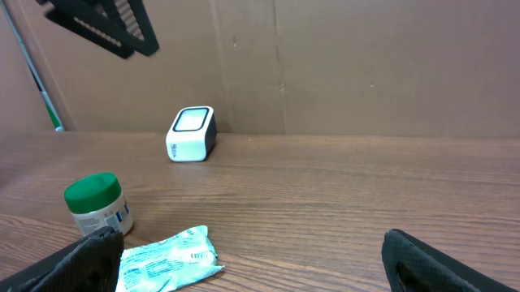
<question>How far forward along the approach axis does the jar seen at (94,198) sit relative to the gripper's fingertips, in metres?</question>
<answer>0.206 m</answer>
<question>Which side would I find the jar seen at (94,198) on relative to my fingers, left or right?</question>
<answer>Left</answer>
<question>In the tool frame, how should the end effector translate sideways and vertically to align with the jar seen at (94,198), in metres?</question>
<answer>Left: 0.212 m; down: 0.132 m</answer>
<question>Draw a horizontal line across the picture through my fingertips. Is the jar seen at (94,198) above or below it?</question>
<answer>Above</answer>
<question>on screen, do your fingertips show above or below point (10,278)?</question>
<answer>Above</answer>
